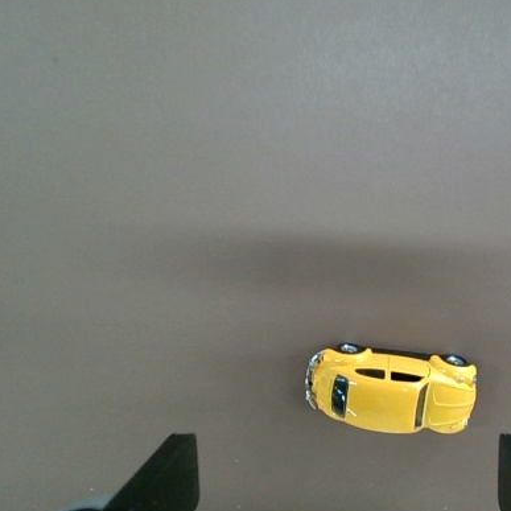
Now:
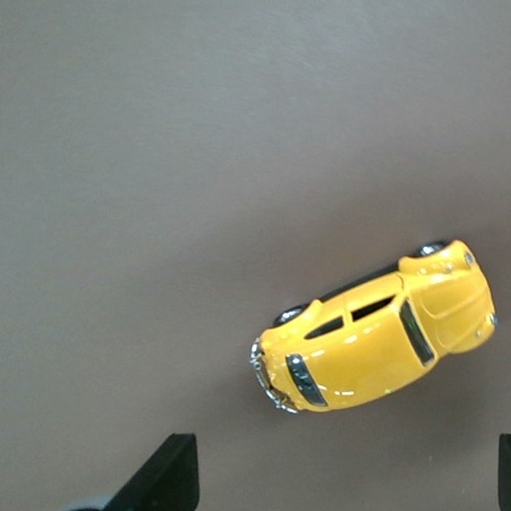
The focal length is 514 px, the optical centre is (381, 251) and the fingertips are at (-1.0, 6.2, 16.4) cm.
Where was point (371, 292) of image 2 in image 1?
[408, 366]
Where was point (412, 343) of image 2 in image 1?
[416, 412]
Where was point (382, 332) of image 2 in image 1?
[404, 395]
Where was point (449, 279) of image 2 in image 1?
[457, 386]
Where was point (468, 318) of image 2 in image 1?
[452, 414]
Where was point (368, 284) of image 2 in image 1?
[407, 358]
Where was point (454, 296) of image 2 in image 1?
[454, 398]
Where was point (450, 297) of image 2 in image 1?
[451, 397]
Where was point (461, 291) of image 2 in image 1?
[459, 397]
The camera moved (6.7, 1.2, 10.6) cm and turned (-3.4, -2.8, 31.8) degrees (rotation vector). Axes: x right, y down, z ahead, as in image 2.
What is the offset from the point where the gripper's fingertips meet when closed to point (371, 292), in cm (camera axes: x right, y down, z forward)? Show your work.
Same point in image 1: (408, 366)
Lens distortion: small
Without the rotation = (408, 366) rotated by (3.4, 2.8, -31.8) degrees = (480, 298)
Disparity in x = 480 − 371 = 109 px
Pixels from centre = 480 − 381 = 99 px
Depth = (focal length × move right − pixels from centre × move ahead) / disparity = (514 × 6.7 − 99 × 10.6) / 109 = (3443.8 − 1049.4) / 109 = 2394.4 / 109 = 22.0 cm
Right of the camera = (x − centre x) × depth / focal length = (371 − 381) × 22.0 / 514 = -0.4 cm
Down from the camera = (y − centre y) × depth / focal length = (292 − 251) × 22.0 / 514 = 1.8 cm
Offset = (right, down, depth) − fingertips = (-0.4, 1.8, 22.0) − (-1.0, 6.2, 16.4) = (0.6, -4.4, 5.6) cm
Is that point where the fingertips would close? no
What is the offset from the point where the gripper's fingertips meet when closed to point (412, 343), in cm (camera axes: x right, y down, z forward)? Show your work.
Same point in image 1: (416, 412)
Lens distortion: small
Without the rotation = (416, 412) rotated by (3.4, 2.8, -31.8) degrees = (510, 333)
Disparity in x = 510 − 412 = 98 px
Pixels from centre = 510 − 381 = 129 px
Depth = (focal length × move right − pixels from centre × move ahead) / disparity = (514 × 6.7 − 129 × 10.6) / 98 = (3443.8 − 1367.4) / 98 = 2076.4 / 98 = 21.2 cm
Right of the camera = (x − centre x) × depth / focal length = (412 − 381) × 21.2 / 514 = 1.3 cm
Down from the camera = (y − centre y) × depth / focal length = (343 − 251) × 21.2 / 514 = 3.8 cm
Offset = (right, down, depth) − fingertips = (1.3, 3.8, 21.2) − (-1.0, 6.2, 16.4) = (2.3, -2.4, 4.8) cm
Is that point where the fingertips would close? no
